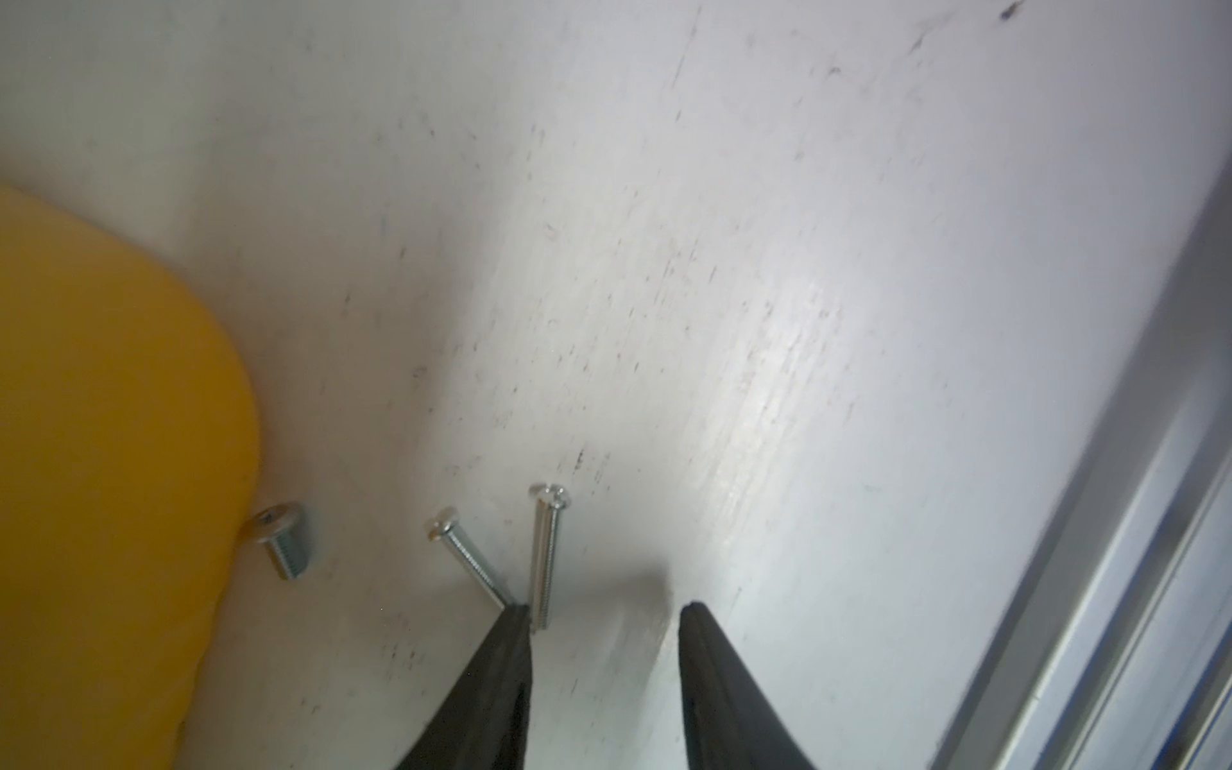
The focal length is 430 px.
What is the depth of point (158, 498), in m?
0.07
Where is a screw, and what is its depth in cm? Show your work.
Pixel: (443, 530)
Edges: (437, 517), (490, 597)
Apparent span = √((490 - 437)² + (597 - 517)²) = 96 px
True span ≈ 2.3 cm
Depth = focal length · true span / apparent span = 430 · 2.3 / 96 = 10.3 cm
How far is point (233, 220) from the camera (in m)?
0.09
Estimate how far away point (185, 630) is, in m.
0.09
